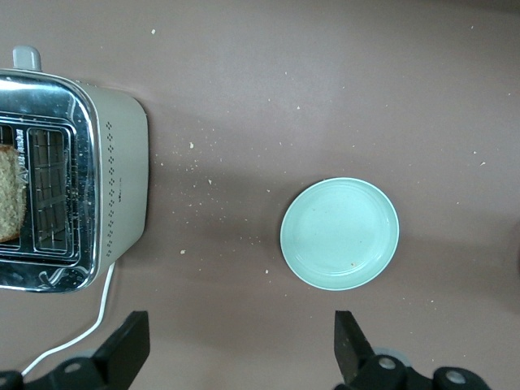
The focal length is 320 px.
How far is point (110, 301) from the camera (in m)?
0.57
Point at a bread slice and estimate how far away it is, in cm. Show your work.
Position in the image: (11, 186)
Edge pixels: (12, 239), (13, 147)
Size in the image = √((13 − 12)² + (239 − 147)²) = 92 px
Real size ≈ 10.3 cm
Distance = focal length × real size / size in the image = 320 × 10.3 / 92 = 35.8 cm
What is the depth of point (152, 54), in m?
0.48
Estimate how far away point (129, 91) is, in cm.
48.8
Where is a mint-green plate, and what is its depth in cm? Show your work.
Position in the image: (340, 227)
Edge pixels: (280, 234), (398, 234)
Size in the image = 398 − 280 = 118 px
Real size ≈ 19.8 cm
Distance = focal length × real size / size in the image = 320 × 19.8 / 118 = 53.7 cm
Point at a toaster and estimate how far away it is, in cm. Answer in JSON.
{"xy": [78, 134], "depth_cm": 32.5}
